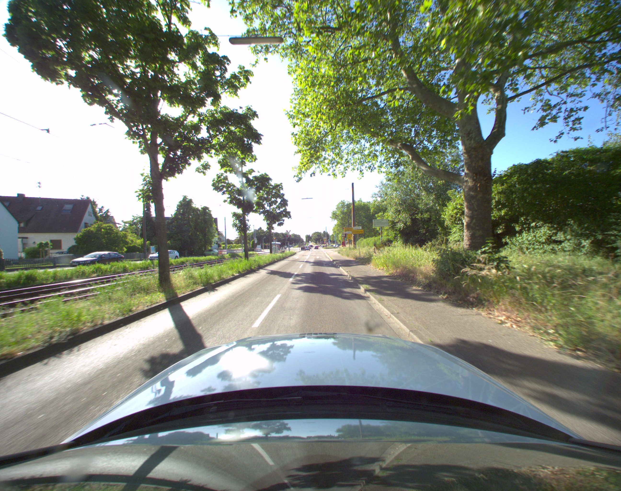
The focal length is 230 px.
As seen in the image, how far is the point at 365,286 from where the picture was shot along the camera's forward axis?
8.03 m

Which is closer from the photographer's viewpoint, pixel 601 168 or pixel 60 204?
pixel 601 168

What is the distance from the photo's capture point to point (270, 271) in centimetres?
1437

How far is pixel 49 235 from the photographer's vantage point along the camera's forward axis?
3359cm

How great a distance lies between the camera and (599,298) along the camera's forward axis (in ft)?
11.2

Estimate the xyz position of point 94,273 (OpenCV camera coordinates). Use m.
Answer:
(-13.42, 1.79, 14.18)

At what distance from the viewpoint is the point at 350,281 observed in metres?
10.1

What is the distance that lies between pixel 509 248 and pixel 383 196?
52.4ft

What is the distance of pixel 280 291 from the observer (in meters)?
7.97

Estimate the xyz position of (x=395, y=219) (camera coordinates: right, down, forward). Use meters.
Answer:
(7.67, -2.26, 22.17)

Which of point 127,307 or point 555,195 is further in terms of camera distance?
point 555,195

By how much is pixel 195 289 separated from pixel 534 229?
1512cm

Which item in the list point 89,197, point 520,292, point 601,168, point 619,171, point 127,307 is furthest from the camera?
point 89,197

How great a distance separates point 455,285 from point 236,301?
5.90m

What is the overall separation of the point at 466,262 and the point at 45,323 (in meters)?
9.09

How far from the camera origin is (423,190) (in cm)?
1873

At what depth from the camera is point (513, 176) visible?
10.1 metres

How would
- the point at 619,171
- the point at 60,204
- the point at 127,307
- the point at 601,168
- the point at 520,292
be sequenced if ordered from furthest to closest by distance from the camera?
the point at 60,204 > the point at 601,168 > the point at 619,171 > the point at 127,307 > the point at 520,292

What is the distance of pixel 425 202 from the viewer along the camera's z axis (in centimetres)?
1884

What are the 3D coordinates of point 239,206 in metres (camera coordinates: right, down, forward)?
(-5.89, -2.89, 18.19)

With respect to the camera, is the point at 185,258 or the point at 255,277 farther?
the point at 185,258

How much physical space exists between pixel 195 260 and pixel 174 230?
83.0 feet

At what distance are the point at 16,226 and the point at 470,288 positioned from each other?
3992cm
